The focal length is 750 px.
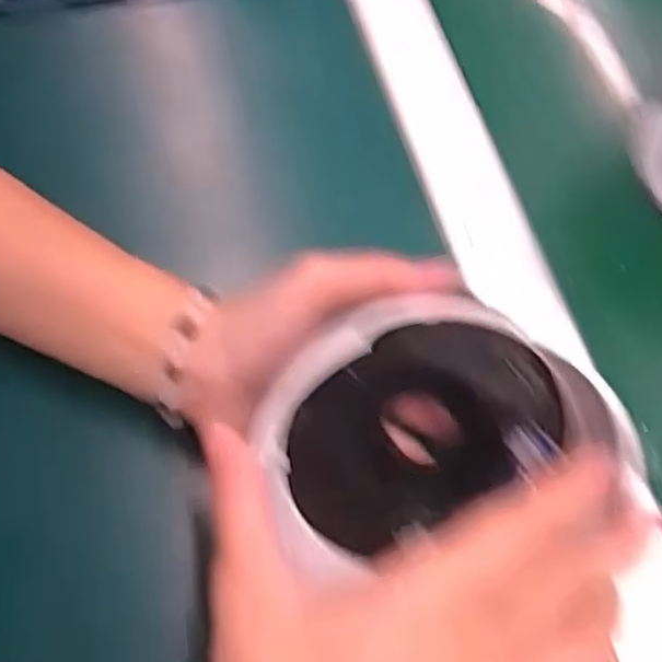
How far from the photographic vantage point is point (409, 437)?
311 millimetres

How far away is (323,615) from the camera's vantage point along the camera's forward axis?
0.206 m

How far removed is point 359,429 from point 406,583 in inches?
3.67

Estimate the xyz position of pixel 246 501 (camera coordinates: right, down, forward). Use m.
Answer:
(-0.027, 0.050, 0.234)

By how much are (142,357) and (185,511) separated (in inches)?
4.04

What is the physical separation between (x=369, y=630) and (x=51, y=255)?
16.9cm

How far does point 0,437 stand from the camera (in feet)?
1.091

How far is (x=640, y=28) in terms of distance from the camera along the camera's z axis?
2.421ft

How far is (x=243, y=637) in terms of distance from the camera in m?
0.208

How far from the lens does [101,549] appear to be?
1.129ft

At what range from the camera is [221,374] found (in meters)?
0.275

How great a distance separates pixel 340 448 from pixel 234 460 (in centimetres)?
6.9

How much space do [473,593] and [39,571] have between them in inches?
8.42

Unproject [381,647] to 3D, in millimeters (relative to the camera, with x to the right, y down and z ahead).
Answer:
(11, 77, 203)

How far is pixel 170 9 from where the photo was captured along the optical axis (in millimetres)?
404

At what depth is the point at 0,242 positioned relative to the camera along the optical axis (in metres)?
0.271

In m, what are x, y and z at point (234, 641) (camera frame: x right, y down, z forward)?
(-0.027, 0.080, 0.208)
